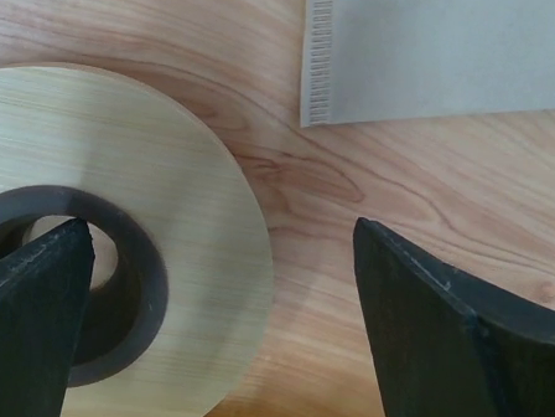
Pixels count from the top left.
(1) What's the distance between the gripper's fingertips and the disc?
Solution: 5.4 centimeters
